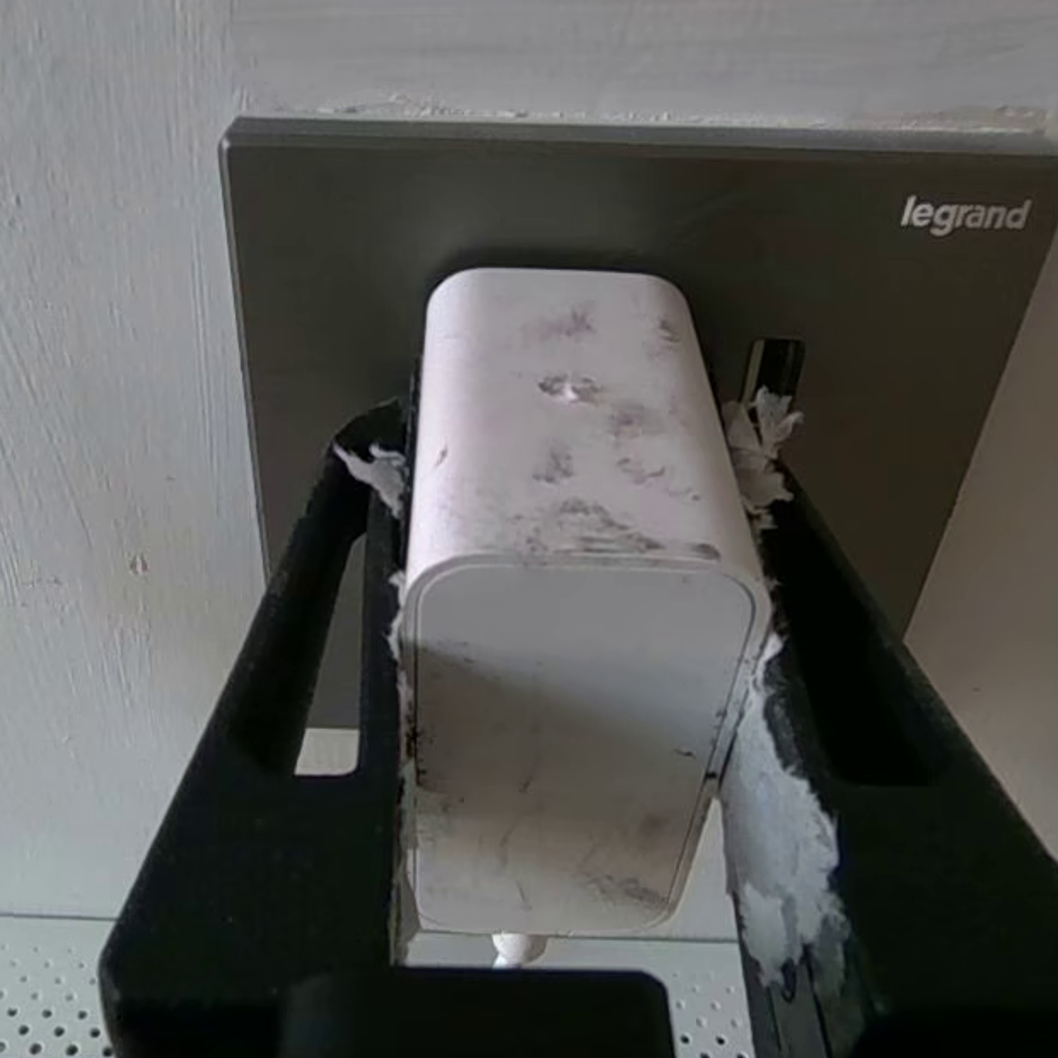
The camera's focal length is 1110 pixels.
Query: How long does the white perforated router at pixel (582, 628) measure from end to end?
Result: 6.7 cm
Query: Compute the depth of the white perforated router at pixel (582, 628) in camera coordinates.
Result: 8.8 cm
Query: Looking at the picture, what's the actual width of the white perforated router at pixel (582, 628)?
Result: 2.8 cm
